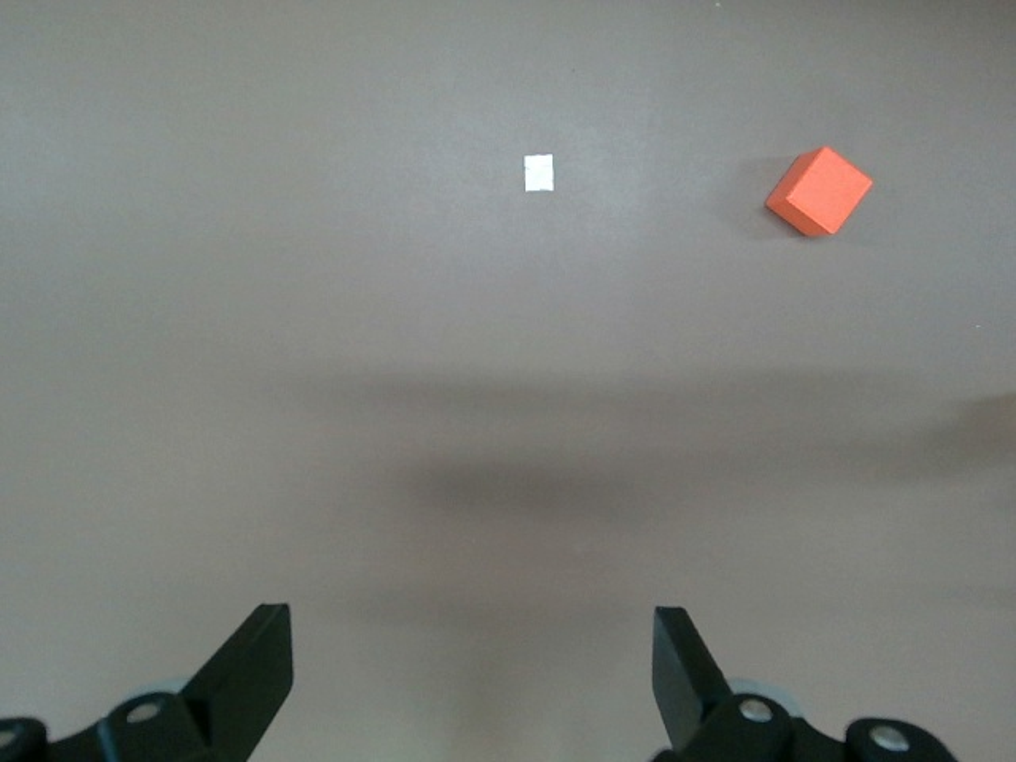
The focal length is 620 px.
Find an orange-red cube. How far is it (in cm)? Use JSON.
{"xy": [823, 186], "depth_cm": 47.7}
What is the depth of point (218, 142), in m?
0.53
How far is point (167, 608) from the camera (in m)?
0.63
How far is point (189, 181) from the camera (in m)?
0.54
